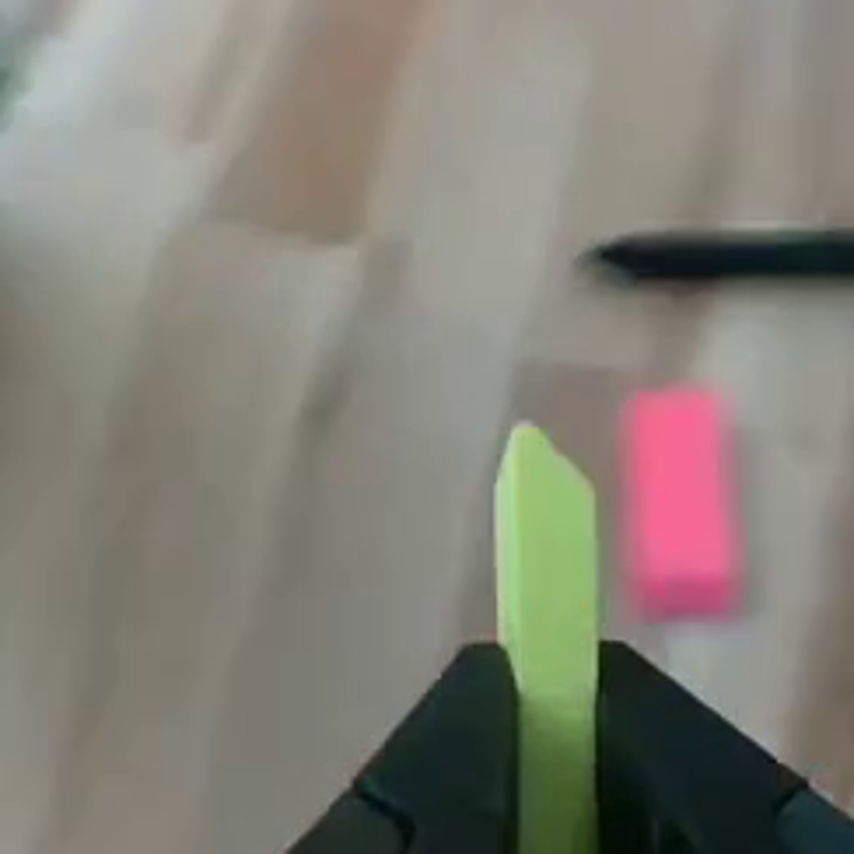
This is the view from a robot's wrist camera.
Horizontally in the photo, is the path from the pink eraser at pixel <687, 551> to the yellow eraser at pixel <547, 498> to the right or to the left?
1. right
2. left
=> 2.
Relative to the camera, is the yellow eraser at pixel <547, 498> closer or farther than the pink eraser at pixel <687, 551>?
1. farther
2. closer
=> 2.
Is the pink eraser at pixel <687, 551> narrow enough to fit between gripper fingers that open to 2 inches?
1. No
2. Yes
=> 2.
